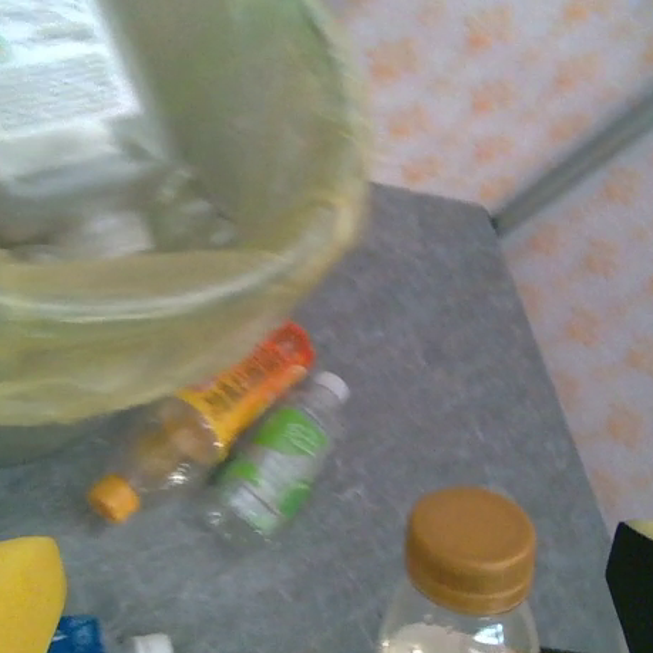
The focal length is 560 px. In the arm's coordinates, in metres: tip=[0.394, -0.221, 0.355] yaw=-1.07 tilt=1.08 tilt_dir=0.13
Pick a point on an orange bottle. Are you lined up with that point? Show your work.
Orange bottle: at (195, 426)
Where the gripper would land if lowered vertically: (33, 630)
Offset right in the image ~ 0.067 m
Offset up in the image ~ 0.126 m
Image right, in the arm's axes = (cos(yaw), sin(yaw)) = (cos(-1.07), sin(-1.07)) = (0.480, -0.877)
Image up, in the arm's axes = (-sin(yaw), cos(yaw)) = (0.877, 0.480)
Move = offset right * image right + offset up * image up = 0.067 * (0.480, -0.877) + 0.126 * (0.877, 0.480) = (0.143, 0.002) m
Goal = tip + move = (0.394, -0.221) + (0.143, 0.002) = (0.537, -0.219) m
Distance to move = sqrt(0.143**2 + 0.002**2) = 0.143 m
Lined up (within 0.02 m)? 0.143 >= 0.02, so no
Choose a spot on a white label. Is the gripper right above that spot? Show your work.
White label: at (40, 57)
Where the gripper would land if lowered vertically: (33, 630)
Offset right in the image ~ -0.077 m
Offset up in the image ~ 0.196 m
Image right, in the arm's axes = (cos(yaw), sin(yaw)) = (cos(-1.07), sin(-1.07)) = (0.480, -0.877)
Image up, in the arm's axes = (-sin(yaw), cos(yaw)) = (0.877, 0.480)
Move = offset right * image right + offset up * image up = -0.077 * (0.480, -0.877) + 0.196 * (0.877, 0.480) = (0.135, 0.162) m
Goal = tip + move = (0.394, -0.221) + (0.135, 0.162) = (0.529, -0.059) m
Distance to move = sqrt(0.135**2 + 0.162**2) = 0.211 m
Lined up (within 0.02 m)? 0.211 >= 0.02, so no
